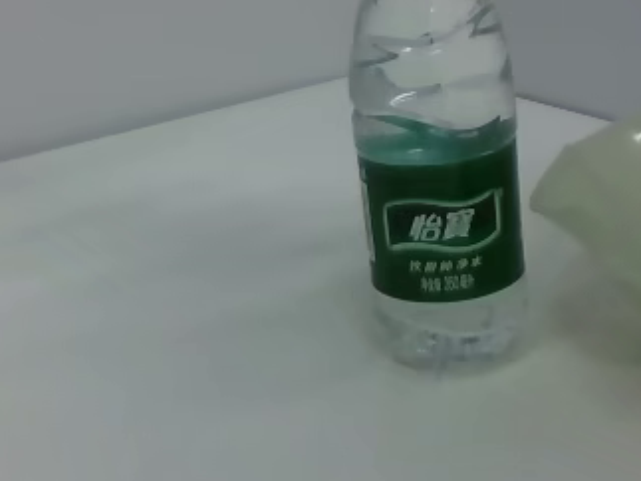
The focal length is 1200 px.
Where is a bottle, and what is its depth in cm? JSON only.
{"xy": [443, 187], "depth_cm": 41.5}
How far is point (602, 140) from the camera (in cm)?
52.3
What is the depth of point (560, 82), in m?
0.768
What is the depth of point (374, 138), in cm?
42.3
